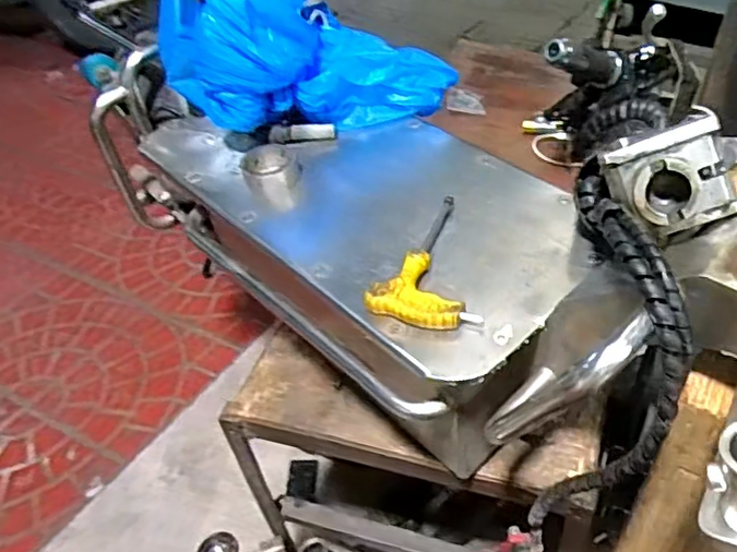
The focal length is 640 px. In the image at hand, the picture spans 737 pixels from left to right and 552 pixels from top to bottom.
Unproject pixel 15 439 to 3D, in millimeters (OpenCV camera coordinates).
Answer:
(-546, 258, 1128)

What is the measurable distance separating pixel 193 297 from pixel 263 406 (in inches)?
27.95

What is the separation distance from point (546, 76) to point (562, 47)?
406mm

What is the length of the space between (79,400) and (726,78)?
117.9 centimetres

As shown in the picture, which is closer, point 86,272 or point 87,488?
point 87,488

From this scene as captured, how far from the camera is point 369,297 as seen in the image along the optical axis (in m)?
0.460

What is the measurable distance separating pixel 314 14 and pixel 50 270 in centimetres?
97.8

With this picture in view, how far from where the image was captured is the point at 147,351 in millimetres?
1214

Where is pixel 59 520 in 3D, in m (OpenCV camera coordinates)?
(-0.422, 0.343, 0.988)

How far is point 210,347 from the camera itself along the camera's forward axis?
1203 mm

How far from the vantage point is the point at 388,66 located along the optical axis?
619 millimetres

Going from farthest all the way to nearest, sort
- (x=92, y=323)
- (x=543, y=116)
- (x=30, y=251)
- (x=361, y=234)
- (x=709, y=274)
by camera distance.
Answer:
(x=30, y=251), (x=92, y=323), (x=543, y=116), (x=361, y=234), (x=709, y=274)

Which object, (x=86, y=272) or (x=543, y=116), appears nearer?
(x=543, y=116)

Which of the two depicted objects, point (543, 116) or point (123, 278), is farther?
point (123, 278)

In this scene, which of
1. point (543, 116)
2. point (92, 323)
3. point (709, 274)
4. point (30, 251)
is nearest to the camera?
point (709, 274)

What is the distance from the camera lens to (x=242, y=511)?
981 mm

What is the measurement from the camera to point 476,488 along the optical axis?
56.4cm

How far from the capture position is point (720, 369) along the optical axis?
36.4 cm

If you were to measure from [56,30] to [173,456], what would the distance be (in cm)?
189.8

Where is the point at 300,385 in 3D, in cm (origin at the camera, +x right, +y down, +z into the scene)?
(-6.2, 10.6, 64.5)

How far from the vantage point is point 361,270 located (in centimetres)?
51.1

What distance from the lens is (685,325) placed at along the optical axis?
310 millimetres

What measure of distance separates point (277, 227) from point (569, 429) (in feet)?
1.069
